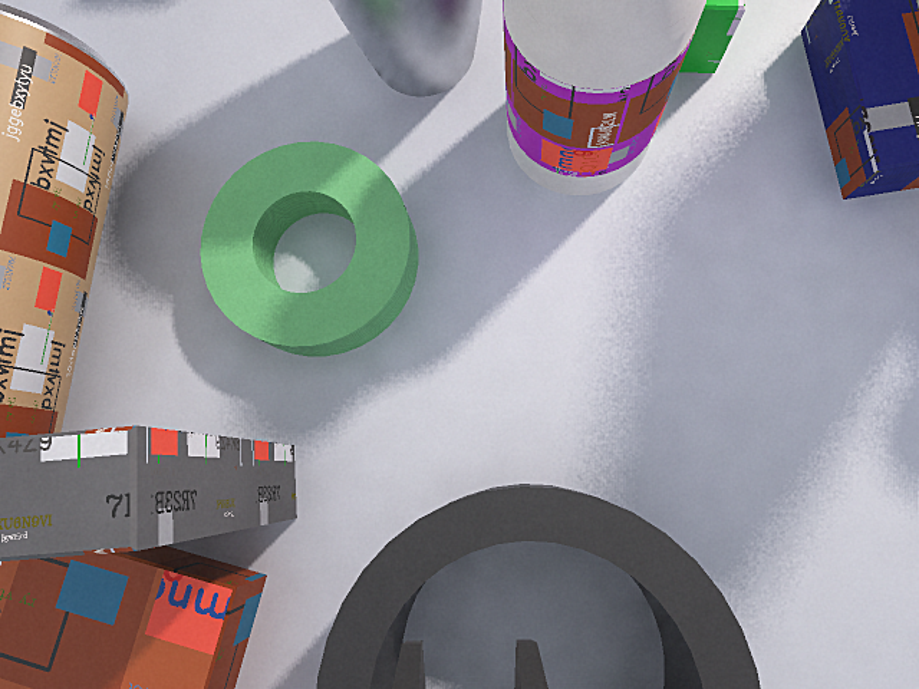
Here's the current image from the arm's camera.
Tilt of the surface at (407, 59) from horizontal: 82 deg
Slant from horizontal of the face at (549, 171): 89 deg
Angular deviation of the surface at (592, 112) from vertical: 0 deg
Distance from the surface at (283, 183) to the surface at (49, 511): 0.123 meters
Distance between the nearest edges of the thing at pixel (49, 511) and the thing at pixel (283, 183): 0.028 meters
